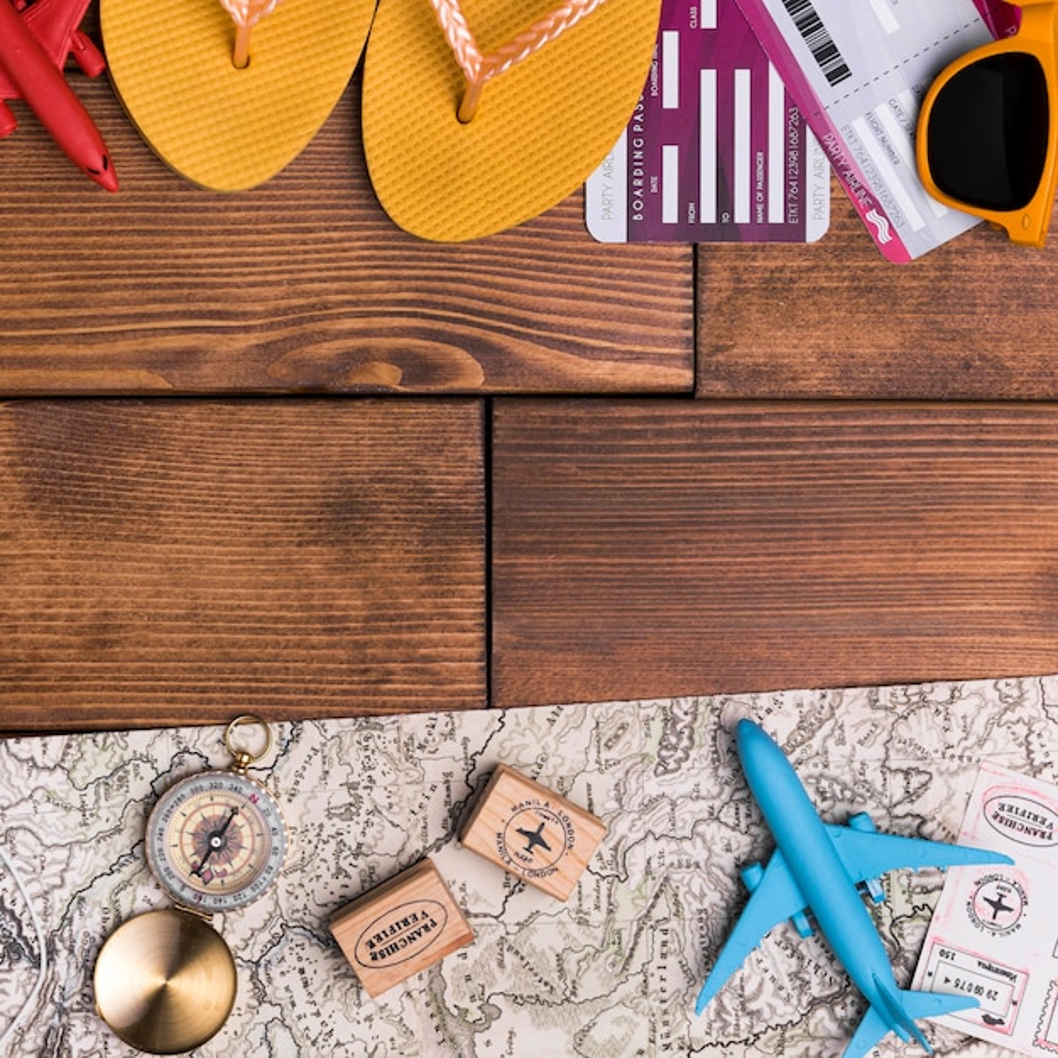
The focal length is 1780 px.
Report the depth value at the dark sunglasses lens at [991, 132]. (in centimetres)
roughly 59.1 centimetres
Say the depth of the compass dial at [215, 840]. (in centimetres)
roughly 58.5 centimetres
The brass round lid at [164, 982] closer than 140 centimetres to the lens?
yes
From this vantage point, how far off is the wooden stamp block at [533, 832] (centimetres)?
roughly 58.6 centimetres
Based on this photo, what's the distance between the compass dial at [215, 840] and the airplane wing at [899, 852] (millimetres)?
roughly 227 millimetres
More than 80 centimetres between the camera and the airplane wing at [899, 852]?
no
